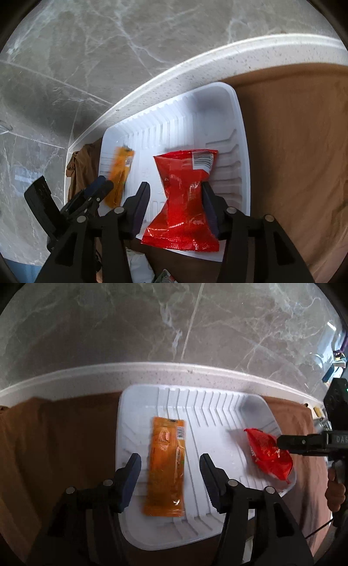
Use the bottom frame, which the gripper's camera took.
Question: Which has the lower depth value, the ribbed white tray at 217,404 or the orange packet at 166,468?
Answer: The orange packet sits closer.

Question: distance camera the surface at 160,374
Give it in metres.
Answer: Estimated at 0.177 metres.

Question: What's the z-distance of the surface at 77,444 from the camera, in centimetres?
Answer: 14.2 centimetres or so.

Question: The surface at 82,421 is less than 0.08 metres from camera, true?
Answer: no

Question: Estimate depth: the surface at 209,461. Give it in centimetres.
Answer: Estimated at 10.1 centimetres.

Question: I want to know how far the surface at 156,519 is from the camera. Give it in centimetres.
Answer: That's 11.4 centimetres.

